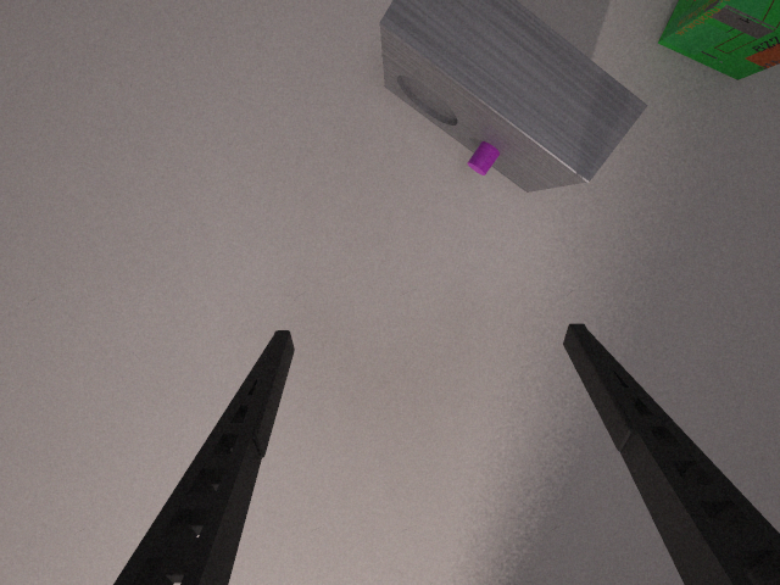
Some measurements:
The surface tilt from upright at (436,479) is 90°.
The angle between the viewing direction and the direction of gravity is 11°.
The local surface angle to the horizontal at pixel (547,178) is 90°.
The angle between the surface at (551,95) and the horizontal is 0°.
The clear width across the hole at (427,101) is 1.4 in.
